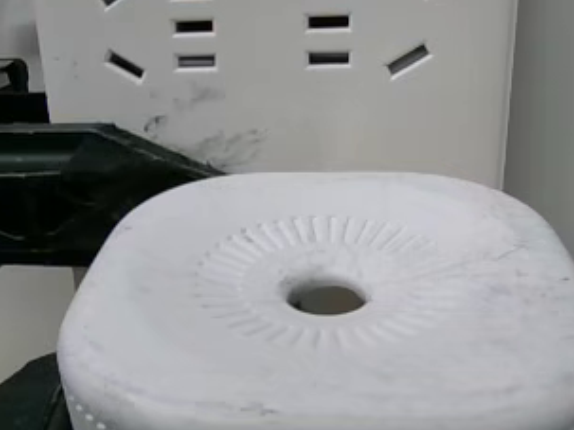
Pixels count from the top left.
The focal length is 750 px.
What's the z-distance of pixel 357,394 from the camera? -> 6.3 cm.
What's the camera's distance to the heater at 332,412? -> 6.2 cm.
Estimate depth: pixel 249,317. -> 7.5 cm.
